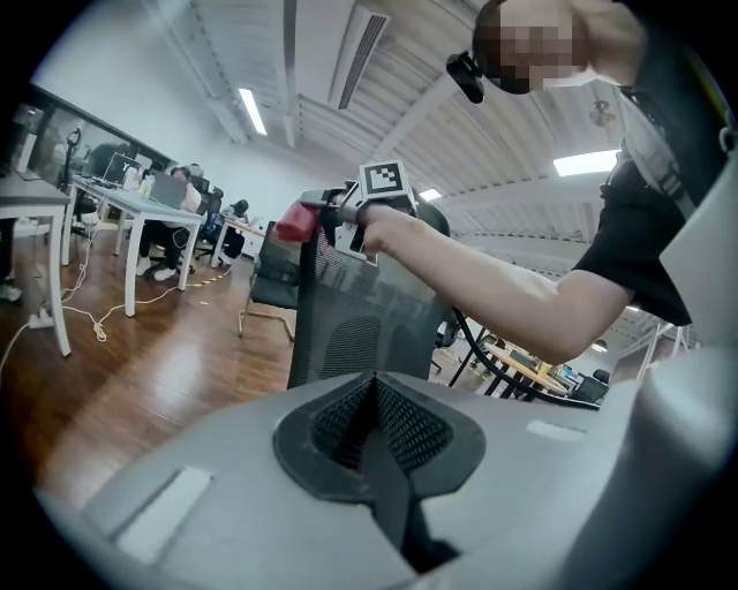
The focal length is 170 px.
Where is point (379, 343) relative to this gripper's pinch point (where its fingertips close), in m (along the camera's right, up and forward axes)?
(0.013, -0.081, 0.313)

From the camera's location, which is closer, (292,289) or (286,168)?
(292,289)

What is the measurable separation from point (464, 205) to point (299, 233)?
3.316 meters

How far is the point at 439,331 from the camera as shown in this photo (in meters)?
2.024

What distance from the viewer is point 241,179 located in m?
2.772

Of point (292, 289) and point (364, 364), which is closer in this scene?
point (364, 364)

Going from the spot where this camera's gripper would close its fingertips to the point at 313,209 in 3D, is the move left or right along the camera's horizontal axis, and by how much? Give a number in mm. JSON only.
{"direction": "left", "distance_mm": 112}

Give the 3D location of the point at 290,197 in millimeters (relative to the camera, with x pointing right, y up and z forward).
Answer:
(-1706, 1949, 3220)

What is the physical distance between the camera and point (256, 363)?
3.436 ft

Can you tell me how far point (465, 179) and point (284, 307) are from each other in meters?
3.116

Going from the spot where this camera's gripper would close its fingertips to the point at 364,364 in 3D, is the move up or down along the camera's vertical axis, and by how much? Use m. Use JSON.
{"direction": "down", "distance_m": 0.123}

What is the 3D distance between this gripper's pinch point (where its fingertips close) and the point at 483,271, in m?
0.169

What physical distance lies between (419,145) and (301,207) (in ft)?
9.366

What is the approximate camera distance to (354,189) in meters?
0.243

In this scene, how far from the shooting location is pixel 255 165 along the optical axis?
2.788 metres

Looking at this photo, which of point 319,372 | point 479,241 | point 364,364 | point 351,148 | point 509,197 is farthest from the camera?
point 479,241

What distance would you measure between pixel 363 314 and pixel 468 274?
0.260m

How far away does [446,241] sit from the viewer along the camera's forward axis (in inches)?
8.36

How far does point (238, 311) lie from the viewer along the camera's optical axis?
4.894ft

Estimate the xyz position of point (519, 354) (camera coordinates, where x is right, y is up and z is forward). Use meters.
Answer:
(1.398, -0.607, 1.303)

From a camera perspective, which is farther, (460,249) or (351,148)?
(351,148)

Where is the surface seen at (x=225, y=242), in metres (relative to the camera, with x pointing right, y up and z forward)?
(-2.242, 0.735, 2.175)

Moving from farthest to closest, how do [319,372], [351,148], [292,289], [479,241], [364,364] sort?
1. [479,241]
2. [351,148]
3. [292,289]
4. [364,364]
5. [319,372]

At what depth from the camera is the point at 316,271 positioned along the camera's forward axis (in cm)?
34.4

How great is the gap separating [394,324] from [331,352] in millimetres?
186

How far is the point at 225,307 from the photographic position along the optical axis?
1429 millimetres

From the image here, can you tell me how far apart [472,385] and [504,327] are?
9.390 ft
